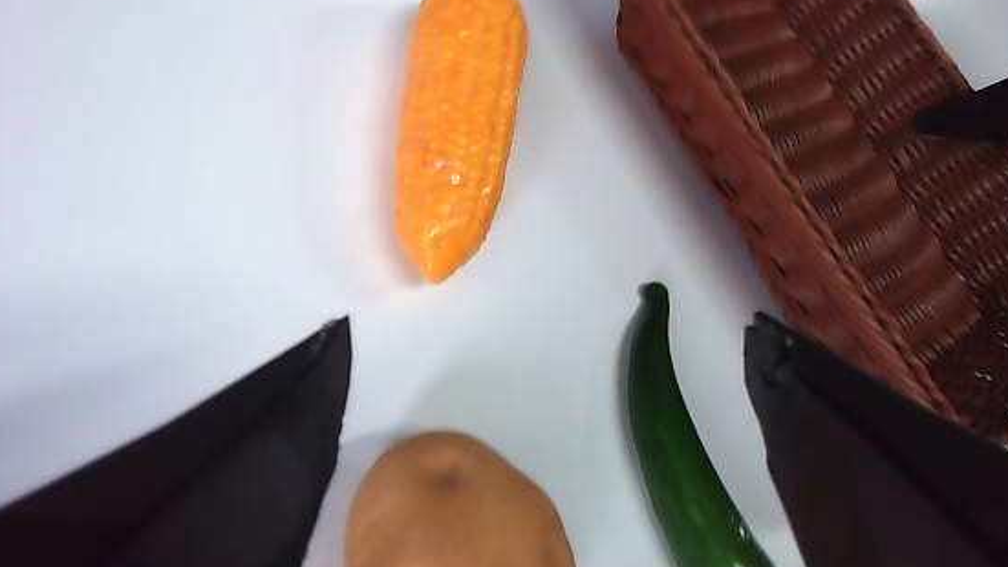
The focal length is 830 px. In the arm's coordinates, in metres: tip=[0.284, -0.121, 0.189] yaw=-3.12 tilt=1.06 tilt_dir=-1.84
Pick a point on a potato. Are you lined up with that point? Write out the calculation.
Potato: pixel (460, 533)
Where the gripper would land if lowered straight down: (343, 522)
Error right in the picture ≈ 0.024 m
Error up in the picture ≈ -0.006 m
Picture right, in the arm's axes = (cos(yaw), sin(yaw)) = (cos(-3.12), sin(-3.12)) = (-1.000, -0.022)
Picture up, in the arm's axes = (-sin(yaw), cos(yaw)) = (0.022, -1.000)
Move = error right × picture right + error up × picture up = 0.024 × (-1.000, -0.022) + (-0.006) × (0.022, -1.000) = (-0.024, 0.005) m
New position = tip + move = (0.284, -0.121) + (-0.024, 0.005) = (0.260, -0.116) m
Distance to move = √((-0.024)² + 0.005²) = 0.025 m
Lined up (within 0.02 m)? 0.025 ≥ 0.02, so no
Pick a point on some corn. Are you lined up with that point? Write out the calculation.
Corn: pixel (460, 121)
Where the gripper would land if lowered straight down: (343, 522)
Error right in the picture ≈ 0.020 m
Error up in the picture ≈ 0.140 m
Picture right, in the arm's axes = (cos(yaw), sin(yaw)) = (cos(-3.12), sin(-3.12)) = (-1.000, -0.022)
Picture up, in the arm's axes = (-sin(yaw), cos(yaw)) = (0.022, -1.000)
Move = error right × picture right + error up × picture up = 0.020 × (-1.000, -0.022) + 0.140 × (0.022, -1.000) = (-0.017, -0.140) m
New position = tip + move = (0.284, -0.121) + (-0.017, -0.140) = (0.267, -0.261) m
Distance to move = √((-0.017)² + (-0.140)²) = 0.141 m
Lined up (within 0.02 m)? 0.141 ≥ 0.02, so no
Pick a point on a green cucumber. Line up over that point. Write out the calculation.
Green cucumber: pixel (692, 487)
Where the gripper would land if lowered straight down: (343, 522)
Error right in the picture ≈ 0.126 m
Error up in the picture ≈ 0.028 m
Picture right, in the arm's axes = (cos(yaw), sin(yaw)) = (cos(-3.12), sin(-3.12)) = (-1.000, -0.022)
Picture up, in the arm's axes = (-sin(yaw), cos(yaw)) = (0.022, -1.000)
Move = error right × picture right + error up × picture up = 0.126 × (-1.000, -0.022) + 0.028 × (0.022, -1.000) = (-0.125, -0.031) m
New position = tip + move = (0.284, -0.121) + (-0.125, -0.031) = (0.159, -0.152) m
Distance to move = √((-0.125)² + (-0.031)²) = 0.129 m
Already lined up (within 0.02 m)? 0.129 ≥ 0.02, so no
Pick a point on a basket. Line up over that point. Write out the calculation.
Basket: pixel (811, 158)
Where the gripper would land if lowered straight down: (343, 522)
Error right in the picture ≈ 0.223 m
Error up in the picture ≈ 0.208 m
Picture right, in the arm's axes = (cos(yaw), sin(yaw)) = (cos(-3.12), sin(-3.12)) = (-1.000, -0.022)
Picture up, in the arm's axes = (-sin(yaw), cos(yaw)) = (0.022, -1.000)
Move = error right × picture right + error up × picture up = 0.223 × (-1.000, -0.022) + 0.208 × (0.022, -1.000) = (-0.218, -0.213) m
New position = tip + move = (0.284, -0.121) + (-0.218, -0.213) = (0.066, -0.334) m
Distance to move = √((-0.218)² + (-0.213)²) = 0.305 m
Already lined up (within 0.02 m)? 0.305 ≥ 0.02, so no
